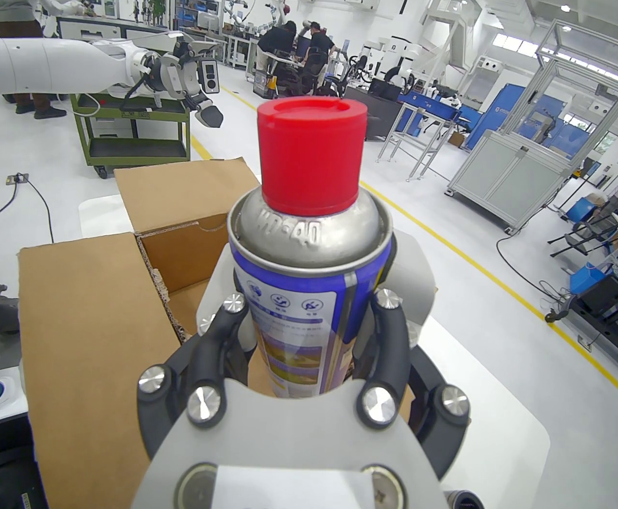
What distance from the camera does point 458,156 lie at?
14.330 ft

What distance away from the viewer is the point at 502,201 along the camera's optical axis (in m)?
2.551

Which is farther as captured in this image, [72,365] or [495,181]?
[495,181]

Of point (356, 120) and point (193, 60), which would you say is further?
point (193, 60)

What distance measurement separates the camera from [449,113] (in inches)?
99.48

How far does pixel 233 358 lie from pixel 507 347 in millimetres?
1936

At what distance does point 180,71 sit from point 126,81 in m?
0.125

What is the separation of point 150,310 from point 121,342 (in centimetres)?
4.1

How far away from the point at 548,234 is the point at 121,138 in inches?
206.93

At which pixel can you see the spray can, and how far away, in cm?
(310, 271), 7.0 cm

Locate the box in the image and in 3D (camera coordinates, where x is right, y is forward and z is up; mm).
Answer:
(87, 310), at (-215, 211, -55)

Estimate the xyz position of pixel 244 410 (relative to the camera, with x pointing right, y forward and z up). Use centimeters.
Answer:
(-1.6, 5.6, -3.8)

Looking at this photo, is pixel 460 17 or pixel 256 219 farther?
pixel 460 17

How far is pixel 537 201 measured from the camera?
233.2cm

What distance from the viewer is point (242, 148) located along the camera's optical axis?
7.748 feet

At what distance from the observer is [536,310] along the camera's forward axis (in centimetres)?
178.4

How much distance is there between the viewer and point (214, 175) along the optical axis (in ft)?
1.342

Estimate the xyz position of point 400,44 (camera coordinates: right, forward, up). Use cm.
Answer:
(153.9, 354.2, 352.5)

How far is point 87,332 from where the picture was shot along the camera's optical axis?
198 mm
